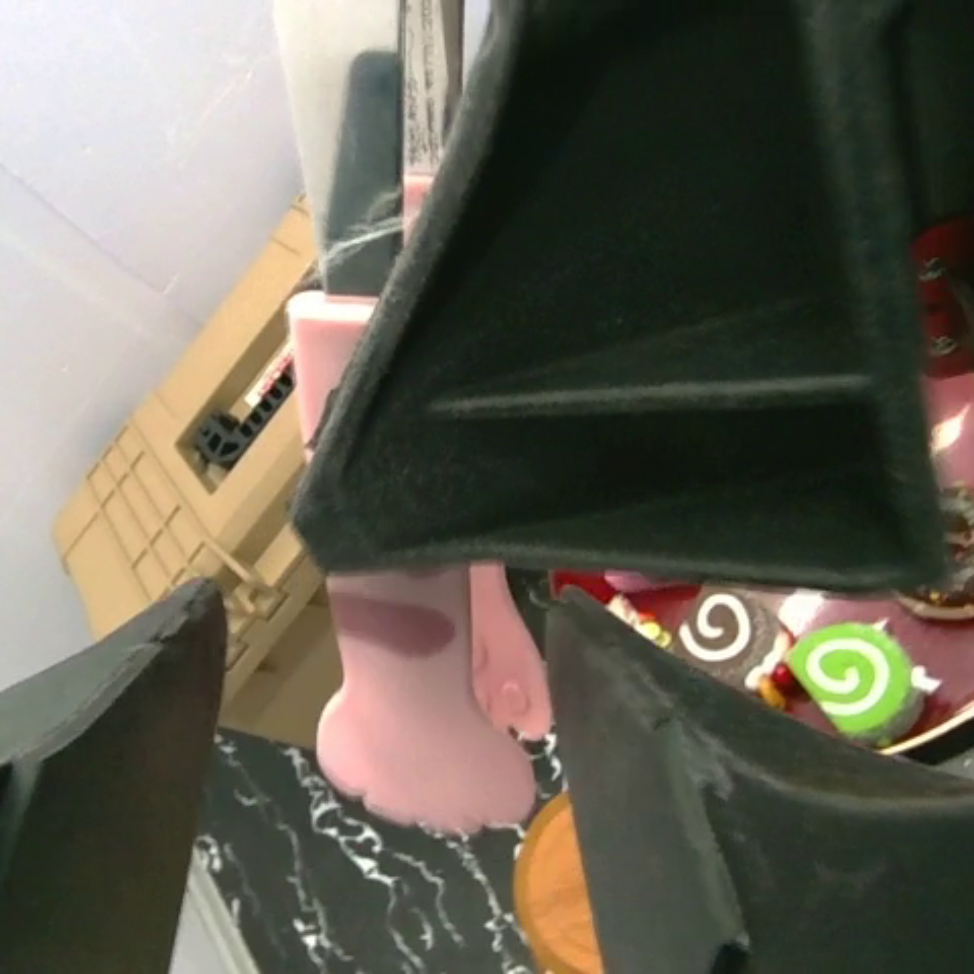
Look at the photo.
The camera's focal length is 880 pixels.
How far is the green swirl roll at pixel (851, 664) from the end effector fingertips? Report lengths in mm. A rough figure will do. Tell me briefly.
Straight-line range from the fingertips to the green swirl roll at pixel (851, 664): 373mm.

